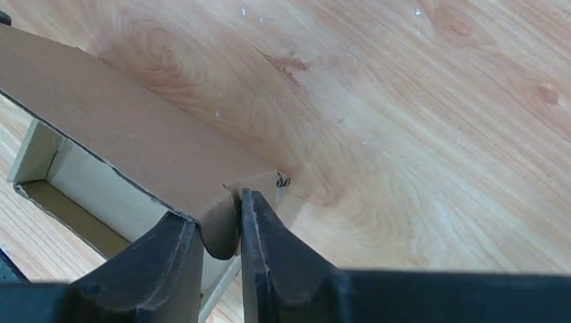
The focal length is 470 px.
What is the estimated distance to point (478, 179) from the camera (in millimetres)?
220

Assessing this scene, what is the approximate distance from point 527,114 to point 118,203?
0.679 feet

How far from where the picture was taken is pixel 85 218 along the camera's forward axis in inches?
10.19

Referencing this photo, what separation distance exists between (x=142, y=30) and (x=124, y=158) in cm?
14.2

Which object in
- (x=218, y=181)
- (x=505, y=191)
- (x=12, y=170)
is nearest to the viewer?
(x=218, y=181)

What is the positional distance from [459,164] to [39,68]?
179 millimetres

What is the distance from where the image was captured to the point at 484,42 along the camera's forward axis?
8.42 inches

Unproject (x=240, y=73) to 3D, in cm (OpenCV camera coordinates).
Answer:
(-2.4, -4.5, 23.7)

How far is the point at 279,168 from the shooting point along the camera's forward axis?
23.7 centimetres

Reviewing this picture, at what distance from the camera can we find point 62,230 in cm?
26.8

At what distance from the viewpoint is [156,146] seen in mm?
149

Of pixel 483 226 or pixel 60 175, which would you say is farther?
pixel 60 175

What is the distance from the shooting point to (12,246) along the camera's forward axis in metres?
0.277

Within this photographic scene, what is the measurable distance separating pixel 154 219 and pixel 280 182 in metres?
0.076

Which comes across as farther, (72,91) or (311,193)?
(311,193)

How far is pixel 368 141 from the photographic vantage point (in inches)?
8.96

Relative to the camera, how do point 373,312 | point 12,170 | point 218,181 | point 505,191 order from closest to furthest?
point 373,312 < point 218,181 < point 505,191 < point 12,170

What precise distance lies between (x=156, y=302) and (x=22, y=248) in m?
0.261

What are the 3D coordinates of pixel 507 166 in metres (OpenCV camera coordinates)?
(0.095, 0.002, 0.217)

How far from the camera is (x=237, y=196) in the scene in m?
0.144

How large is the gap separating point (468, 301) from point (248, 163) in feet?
0.577

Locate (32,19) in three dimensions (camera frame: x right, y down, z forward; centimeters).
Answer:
(-15.2, -8.6, 26.0)

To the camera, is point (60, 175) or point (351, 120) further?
point (60, 175)
